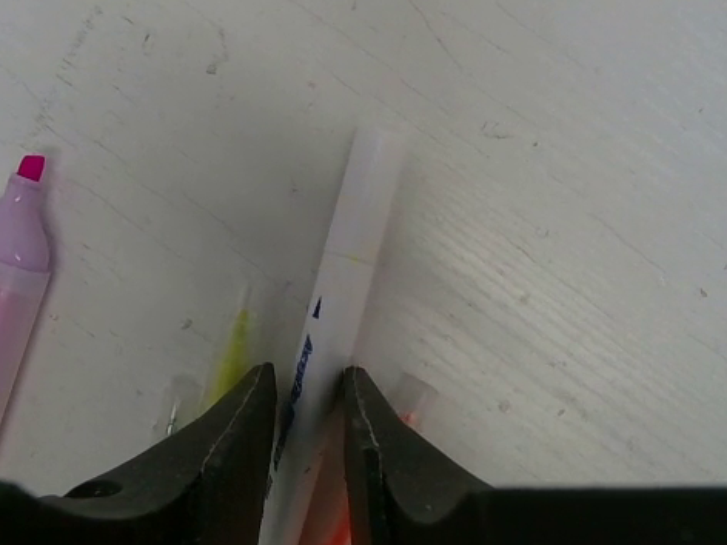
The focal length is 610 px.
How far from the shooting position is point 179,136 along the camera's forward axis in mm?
146

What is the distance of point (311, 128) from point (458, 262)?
0.156ft

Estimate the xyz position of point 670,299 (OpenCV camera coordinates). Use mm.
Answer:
(74, 7, 149)

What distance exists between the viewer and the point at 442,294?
0.148 m

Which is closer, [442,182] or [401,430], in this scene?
[401,430]

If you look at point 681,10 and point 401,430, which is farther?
point 681,10

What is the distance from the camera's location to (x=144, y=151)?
0.146 metres

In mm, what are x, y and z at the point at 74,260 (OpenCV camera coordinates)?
(-72, -3, 146)

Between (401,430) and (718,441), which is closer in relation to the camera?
(401,430)

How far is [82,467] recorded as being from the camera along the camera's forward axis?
0.147m

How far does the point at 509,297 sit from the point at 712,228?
2.01 inches

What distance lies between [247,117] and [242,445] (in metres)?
0.080

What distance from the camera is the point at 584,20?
0.484 ft

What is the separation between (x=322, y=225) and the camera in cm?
14.7

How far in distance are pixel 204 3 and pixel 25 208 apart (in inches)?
2.53

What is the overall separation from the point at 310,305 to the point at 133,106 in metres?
0.064

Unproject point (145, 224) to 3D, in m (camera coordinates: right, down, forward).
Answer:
(-0.054, -0.012, 0.146)

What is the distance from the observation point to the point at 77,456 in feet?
0.482

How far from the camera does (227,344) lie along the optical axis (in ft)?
0.482

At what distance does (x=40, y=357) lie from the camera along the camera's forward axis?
14.6cm

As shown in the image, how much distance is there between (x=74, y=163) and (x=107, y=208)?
0.013 metres
